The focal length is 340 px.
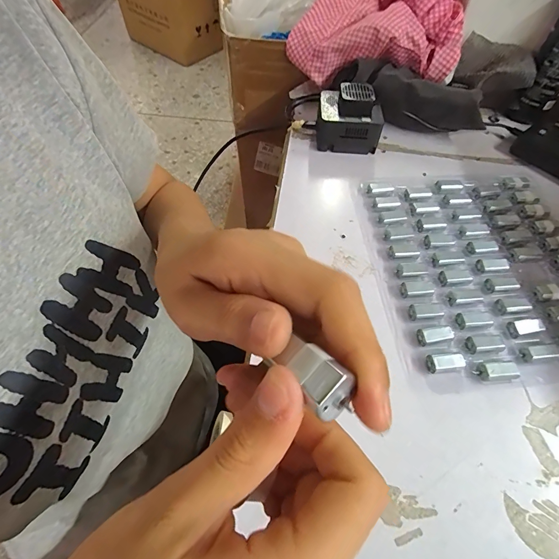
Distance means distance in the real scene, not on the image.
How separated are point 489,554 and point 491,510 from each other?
1.02 inches

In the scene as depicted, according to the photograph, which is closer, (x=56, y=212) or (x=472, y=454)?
(x=56, y=212)

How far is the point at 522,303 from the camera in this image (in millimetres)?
323

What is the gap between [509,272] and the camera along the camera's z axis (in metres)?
0.34

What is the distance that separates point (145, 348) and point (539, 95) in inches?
23.65

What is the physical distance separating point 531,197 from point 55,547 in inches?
24.32

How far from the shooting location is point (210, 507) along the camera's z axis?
9.4cm

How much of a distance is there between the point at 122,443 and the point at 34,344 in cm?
12.0

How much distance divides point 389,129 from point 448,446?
0.41 meters

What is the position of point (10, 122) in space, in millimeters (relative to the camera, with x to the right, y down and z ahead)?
(-139, -81, 177)

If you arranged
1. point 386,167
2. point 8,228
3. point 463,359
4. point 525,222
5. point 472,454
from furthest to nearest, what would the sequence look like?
point 386,167, point 525,222, point 463,359, point 472,454, point 8,228

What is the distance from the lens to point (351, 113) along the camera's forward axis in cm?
42.4

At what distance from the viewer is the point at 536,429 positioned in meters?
0.27

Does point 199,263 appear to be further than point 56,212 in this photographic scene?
No

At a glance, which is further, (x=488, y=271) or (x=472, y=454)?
(x=488, y=271)

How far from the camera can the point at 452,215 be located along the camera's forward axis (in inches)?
15.32

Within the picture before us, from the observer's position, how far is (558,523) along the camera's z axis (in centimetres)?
23.8

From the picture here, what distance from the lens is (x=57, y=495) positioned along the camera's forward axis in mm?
203

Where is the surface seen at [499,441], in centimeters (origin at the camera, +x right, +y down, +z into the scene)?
(16.9, 12.4, 26.5)

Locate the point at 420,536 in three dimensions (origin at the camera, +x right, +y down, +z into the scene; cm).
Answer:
(9.4, 17.3, 23.1)

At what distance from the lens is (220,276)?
0.12m

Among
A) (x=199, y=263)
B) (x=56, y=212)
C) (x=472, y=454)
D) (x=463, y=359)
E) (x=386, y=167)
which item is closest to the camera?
(x=199, y=263)

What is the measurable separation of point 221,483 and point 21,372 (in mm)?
144
